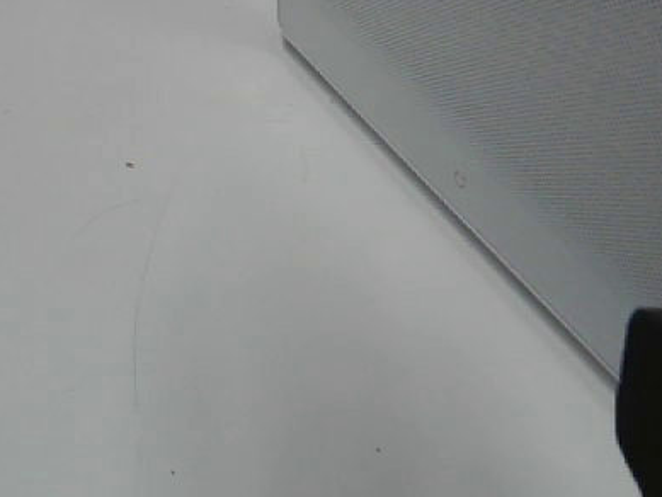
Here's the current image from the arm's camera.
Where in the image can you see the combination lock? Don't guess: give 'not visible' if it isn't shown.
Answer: not visible
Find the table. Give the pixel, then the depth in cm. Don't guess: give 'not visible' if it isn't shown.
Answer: x=91, y=159, 48.8 cm
